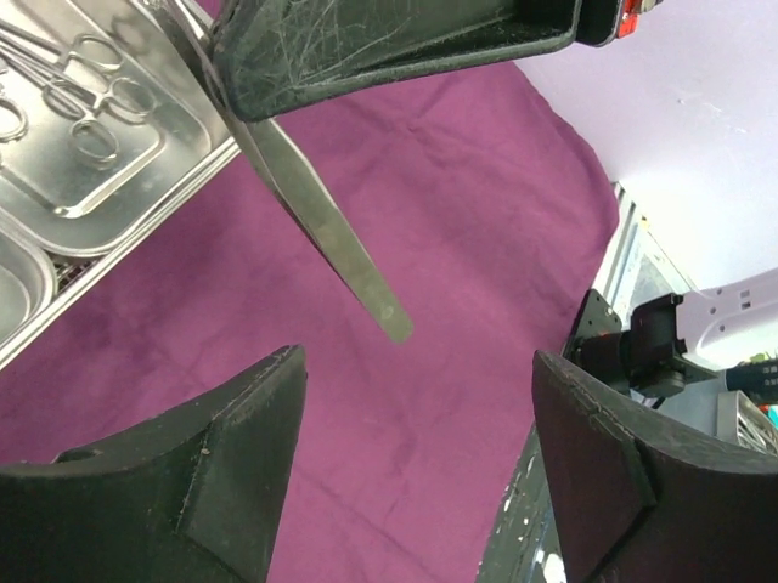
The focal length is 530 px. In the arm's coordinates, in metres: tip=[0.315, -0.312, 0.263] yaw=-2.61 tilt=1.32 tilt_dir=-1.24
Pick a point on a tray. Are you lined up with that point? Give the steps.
Tray: pixel (75, 201)
Going straight down, the gripper lands at: (191, 437)
Error right in the picture ≈ -0.091 m
Error up in the picture ≈ 0.133 m
Picture right, in the arm's axes = (cos(yaw), sin(yaw)) = (cos(-2.61), sin(-2.61)) = (-0.862, -0.507)
Picture up, in the arm's axes = (-sin(yaw), cos(yaw)) = (0.507, -0.862)
Move = error right × picture right + error up × picture up = -0.091 × (-0.862, -0.507) + 0.133 × (0.507, -0.862) = (0.146, -0.069) m
Target = tip + move = (0.315, -0.312) + (0.146, -0.069) = (0.461, -0.381) m
Distance to move = √(0.146² + (-0.069)²) = 0.161 m
Lined up (within 0.02 m)? 0.161 ≥ 0.02, so no
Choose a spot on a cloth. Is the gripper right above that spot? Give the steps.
Cloth: pixel (466, 179)
Going straight down, the gripper lands at: (191, 437)
Error right in the picture ≈ 0.233 m
Error up in the picture ≈ 0.280 m
Picture right, in the arm's axes = (cos(yaw), sin(yaw)) = (cos(-2.61), sin(-2.61)) = (-0.862, -0.507)
Picture up, in the arm's axes = (-sin(yaw), cos(yaw)) = (0.507, -0.862)
Move = error right × picture right + error up × picture up = 0.233 × (-0.862, -0.507) + 0.280 × (0.507, -0.862) = (-0.059, -0.359) m
Target = tip + move = (0.315, -0.312) + (-0.059, -0.359) = (0.256, -0.671) m
Distance to move = √((-0.059)² + (-0.359)²) = 0.364 m
Lined up (within 0.02 m)? 0.364 ≥ 0.02, so no
